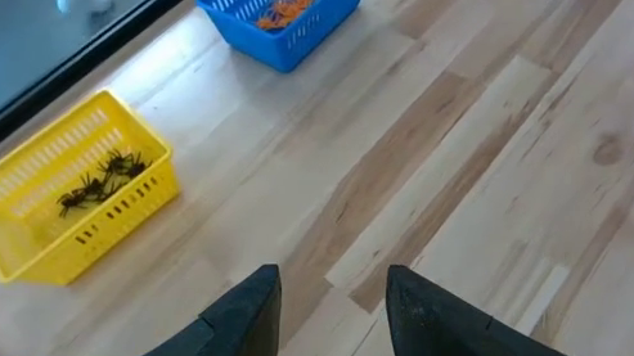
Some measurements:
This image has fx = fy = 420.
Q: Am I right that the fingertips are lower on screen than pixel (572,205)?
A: yes
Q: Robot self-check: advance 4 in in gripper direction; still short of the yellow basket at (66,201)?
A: yes
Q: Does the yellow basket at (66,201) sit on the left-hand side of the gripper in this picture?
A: yes
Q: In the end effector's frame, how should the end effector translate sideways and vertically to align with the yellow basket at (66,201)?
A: left by 8.9 in, then down by 2.5 in
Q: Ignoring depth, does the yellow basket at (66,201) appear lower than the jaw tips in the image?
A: no
